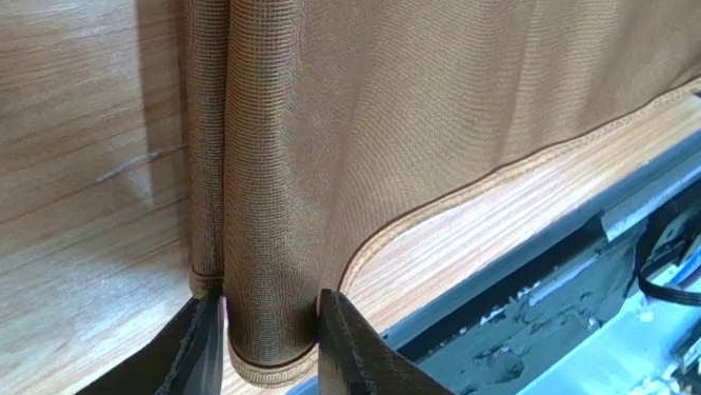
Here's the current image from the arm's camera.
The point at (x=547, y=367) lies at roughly 42.1 centimeters from the camera.
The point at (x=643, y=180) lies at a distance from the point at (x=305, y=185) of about 24.9 centimeters.
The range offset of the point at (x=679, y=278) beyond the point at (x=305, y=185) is 30.7 centimeters.
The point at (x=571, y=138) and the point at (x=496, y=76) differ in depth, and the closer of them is the point at (x=496, y=76).
